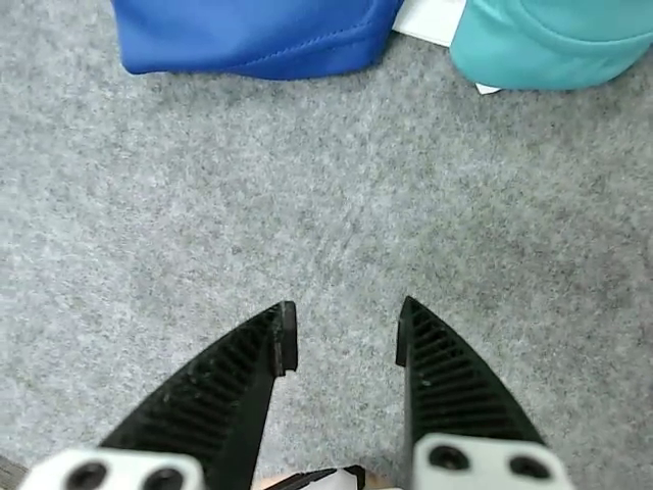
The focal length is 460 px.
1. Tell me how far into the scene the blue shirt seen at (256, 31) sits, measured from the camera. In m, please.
0.175 metres.
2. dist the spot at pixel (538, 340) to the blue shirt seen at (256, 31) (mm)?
Roughly 177 millimetres.
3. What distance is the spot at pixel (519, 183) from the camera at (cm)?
It's roughly 20.0 centimetres from the lens.
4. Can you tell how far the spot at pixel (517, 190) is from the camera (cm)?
Close to 20.1 centimetres.
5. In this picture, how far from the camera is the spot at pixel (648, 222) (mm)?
Roughly 199 millimetres.
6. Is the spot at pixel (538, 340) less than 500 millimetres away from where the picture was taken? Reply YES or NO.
YES
